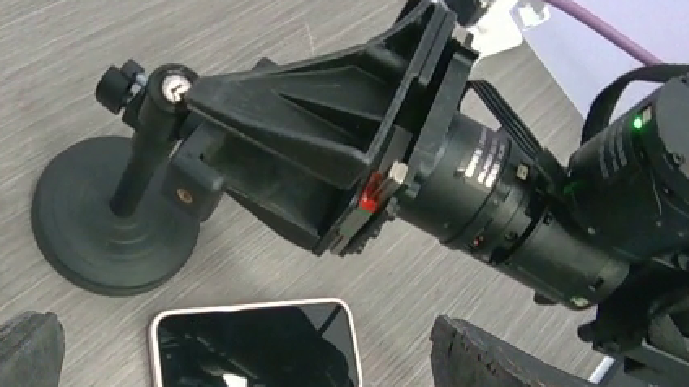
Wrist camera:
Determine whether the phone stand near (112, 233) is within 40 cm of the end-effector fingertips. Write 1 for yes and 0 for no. 1
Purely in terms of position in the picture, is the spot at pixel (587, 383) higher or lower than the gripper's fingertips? lower
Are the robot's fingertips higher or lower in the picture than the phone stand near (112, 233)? lower
